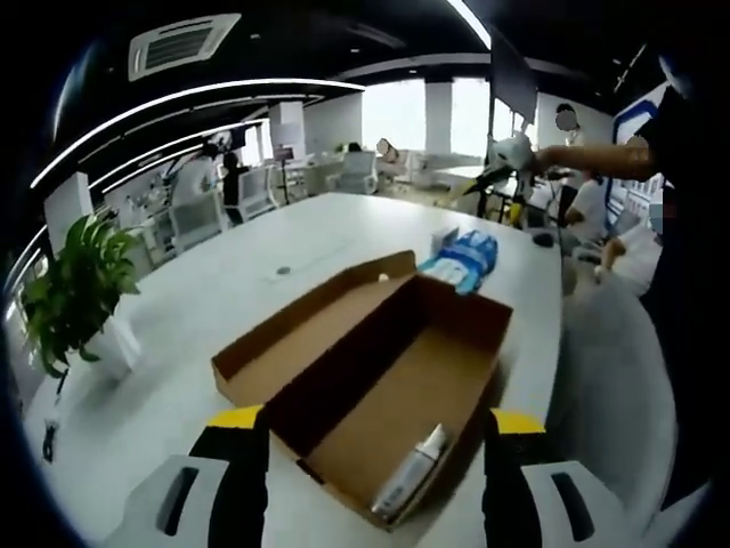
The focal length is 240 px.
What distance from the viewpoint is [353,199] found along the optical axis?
1.095 m

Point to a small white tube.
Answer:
[411,489]

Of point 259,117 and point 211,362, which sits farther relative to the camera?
point 259,117

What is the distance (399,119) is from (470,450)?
514.2 centimetres

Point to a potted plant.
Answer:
[74,303]

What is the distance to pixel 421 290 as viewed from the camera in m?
0.369

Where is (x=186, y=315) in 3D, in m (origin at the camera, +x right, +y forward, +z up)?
(-0.447, 0.435, -0.033)

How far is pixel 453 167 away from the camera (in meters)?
3.741

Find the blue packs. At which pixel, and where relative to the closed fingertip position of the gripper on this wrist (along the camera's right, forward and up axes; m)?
(462,257), offset (0.191, 0.388, 0.149)

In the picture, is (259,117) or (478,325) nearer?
(478,325)

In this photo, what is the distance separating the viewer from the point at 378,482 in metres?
0.205

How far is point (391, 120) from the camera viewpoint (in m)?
3.830

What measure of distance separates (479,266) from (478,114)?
13.876 feet

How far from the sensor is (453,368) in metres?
0.326

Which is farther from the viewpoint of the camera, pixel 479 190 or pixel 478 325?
pixel 479 190

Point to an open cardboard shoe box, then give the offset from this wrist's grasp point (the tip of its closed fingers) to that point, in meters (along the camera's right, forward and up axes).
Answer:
(376, 377), offset (0.001, 0.196, -0.053)

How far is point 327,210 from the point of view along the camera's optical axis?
3.142 feet

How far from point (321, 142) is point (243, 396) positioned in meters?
6.237

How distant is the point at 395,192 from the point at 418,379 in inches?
173.36

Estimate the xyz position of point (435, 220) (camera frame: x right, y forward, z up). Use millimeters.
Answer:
(204, 813, 287)

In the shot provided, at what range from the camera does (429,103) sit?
10.693 ft
